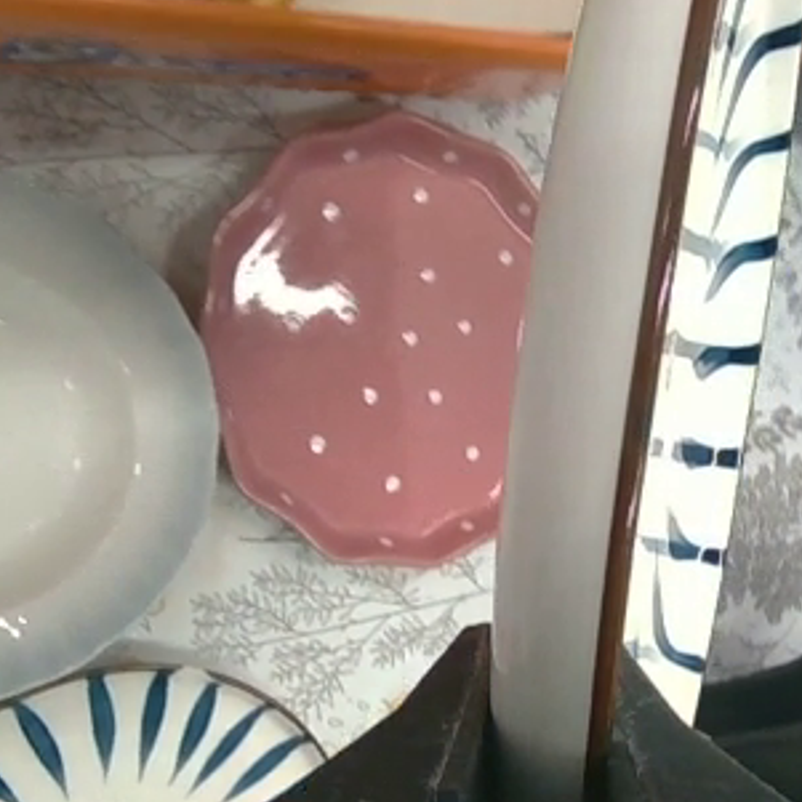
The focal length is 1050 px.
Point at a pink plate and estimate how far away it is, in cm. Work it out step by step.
Position in the image: (374, 262)
Opposite edges: (333, 556), (387, 117)
Apparent span = √((387 - 333)² + (556 - 117)²) = 442 px
Actual span ≈ 18.9 cm
Depth = focal length · actual span / apparent span = 1050 · 18.9 / 442 = 44.9 cm
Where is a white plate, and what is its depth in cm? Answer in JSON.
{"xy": [630, 430], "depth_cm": 9.2}
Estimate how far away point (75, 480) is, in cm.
39.0
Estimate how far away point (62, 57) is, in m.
0.32
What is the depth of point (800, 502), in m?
0.66
